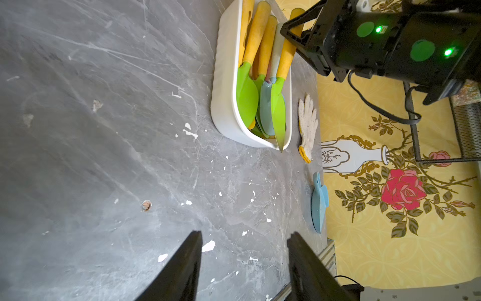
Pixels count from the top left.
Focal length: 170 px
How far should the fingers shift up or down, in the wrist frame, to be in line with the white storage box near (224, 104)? 3 cm up in the tool frame.
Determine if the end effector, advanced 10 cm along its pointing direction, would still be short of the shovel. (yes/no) yes
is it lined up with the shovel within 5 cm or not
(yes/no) no
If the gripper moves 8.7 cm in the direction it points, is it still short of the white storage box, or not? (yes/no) yes
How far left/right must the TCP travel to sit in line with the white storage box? It's 2 cm to the left.
